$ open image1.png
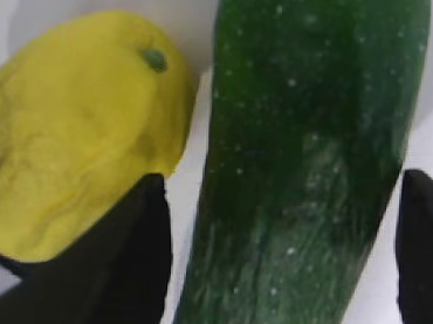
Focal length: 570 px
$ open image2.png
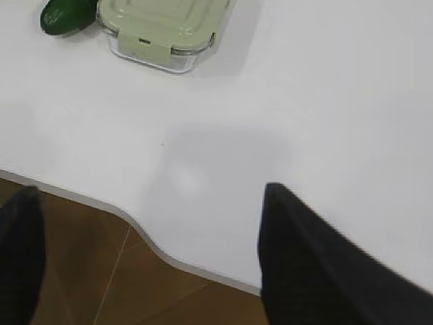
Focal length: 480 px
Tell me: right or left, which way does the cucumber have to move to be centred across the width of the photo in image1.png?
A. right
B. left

B. left

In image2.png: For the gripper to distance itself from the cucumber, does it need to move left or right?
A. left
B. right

B. right

